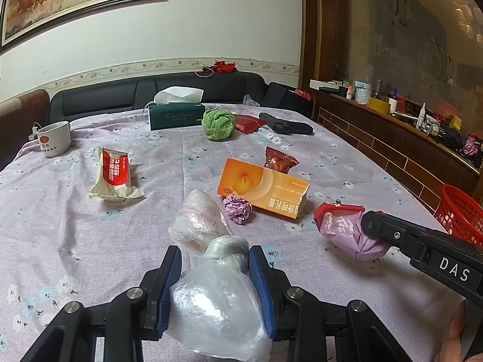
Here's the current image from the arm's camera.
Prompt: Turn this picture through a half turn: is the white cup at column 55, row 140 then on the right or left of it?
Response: right

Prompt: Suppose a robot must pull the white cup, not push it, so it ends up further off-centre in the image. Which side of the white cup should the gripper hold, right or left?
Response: left

